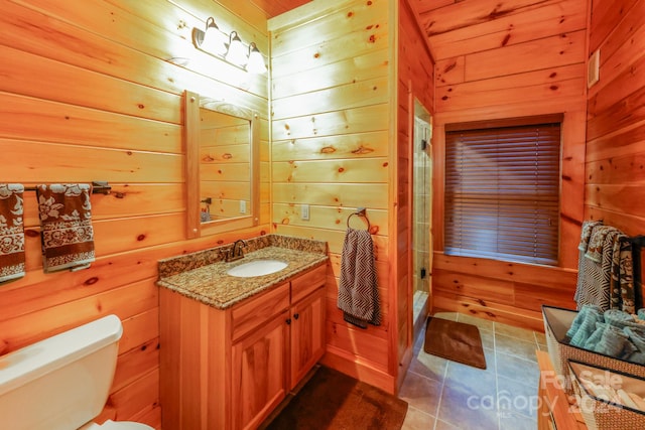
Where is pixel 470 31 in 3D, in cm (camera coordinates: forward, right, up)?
(259, 138, 171)

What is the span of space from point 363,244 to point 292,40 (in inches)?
61.5

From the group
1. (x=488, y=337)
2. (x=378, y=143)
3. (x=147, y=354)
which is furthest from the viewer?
(x=488, y=337)

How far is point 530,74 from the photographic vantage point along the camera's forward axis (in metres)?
2.38

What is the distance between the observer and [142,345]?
4.59 feet

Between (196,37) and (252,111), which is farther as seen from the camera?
(252,111)

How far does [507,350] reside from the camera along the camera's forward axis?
2.24 metres

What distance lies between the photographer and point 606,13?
1.85m

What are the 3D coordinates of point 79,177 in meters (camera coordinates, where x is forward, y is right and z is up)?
(1.18, -1.04, 0.16)

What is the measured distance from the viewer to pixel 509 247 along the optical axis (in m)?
2.65

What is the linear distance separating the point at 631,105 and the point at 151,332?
277cm

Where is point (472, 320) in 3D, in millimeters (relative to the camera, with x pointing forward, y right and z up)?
(2711, 1465, -1036)

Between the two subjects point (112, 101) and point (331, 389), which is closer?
point (112, 101)

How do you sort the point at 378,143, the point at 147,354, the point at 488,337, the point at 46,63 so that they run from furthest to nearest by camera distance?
the point at 488,337, the point at 378,143, the point at 147,354, the point at 46,63

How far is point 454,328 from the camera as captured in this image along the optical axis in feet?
8.43

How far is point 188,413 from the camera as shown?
4.46 ft

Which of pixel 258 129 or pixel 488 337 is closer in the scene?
pixel 258 129

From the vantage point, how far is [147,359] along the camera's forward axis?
56.0 inches

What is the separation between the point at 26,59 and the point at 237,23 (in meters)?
1.21

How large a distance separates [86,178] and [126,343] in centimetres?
80

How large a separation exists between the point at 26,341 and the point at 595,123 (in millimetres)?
3471

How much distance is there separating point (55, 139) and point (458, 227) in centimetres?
305

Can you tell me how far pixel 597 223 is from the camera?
1.63 meters
